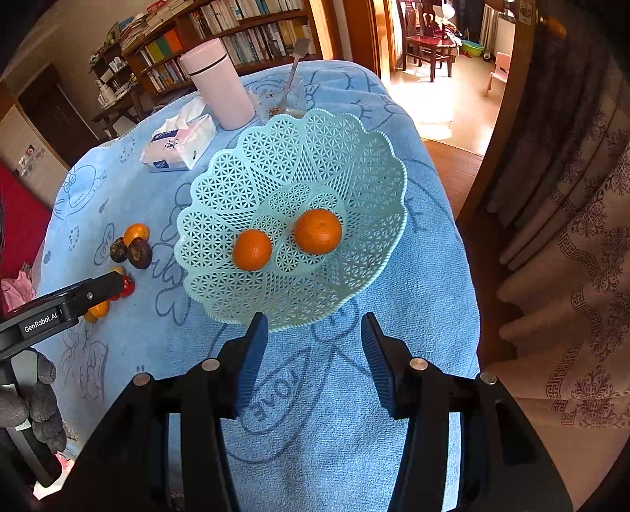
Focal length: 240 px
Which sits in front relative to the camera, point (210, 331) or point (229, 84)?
Point (210, 331)
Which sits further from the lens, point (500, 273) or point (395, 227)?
Point (500, 273)
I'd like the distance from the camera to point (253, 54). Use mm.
Around 933 millimetres
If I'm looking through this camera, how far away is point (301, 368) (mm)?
Around 184 millimetres
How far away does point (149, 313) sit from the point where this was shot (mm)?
Around 238 millimetres
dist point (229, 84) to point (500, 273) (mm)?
Around 1050 millimetres
